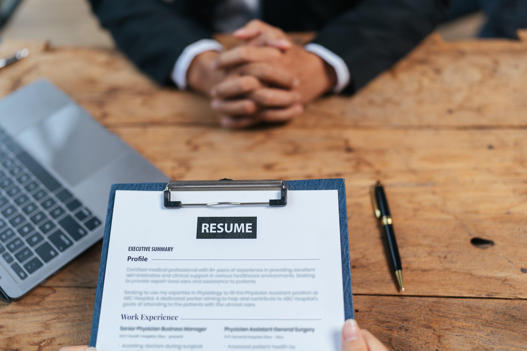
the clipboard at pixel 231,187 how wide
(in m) That'd be about 0.228 m.
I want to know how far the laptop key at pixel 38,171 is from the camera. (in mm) About 535 mm.
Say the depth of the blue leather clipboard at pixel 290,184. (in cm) Roughly 41.2 cm.
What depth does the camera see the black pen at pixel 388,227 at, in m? It's roughly 0.497 m from the lens.
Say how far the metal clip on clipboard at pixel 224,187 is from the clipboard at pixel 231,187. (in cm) About 0.6 cm.
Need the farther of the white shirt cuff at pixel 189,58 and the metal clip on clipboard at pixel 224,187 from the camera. The farther one is the white shirt cuff.
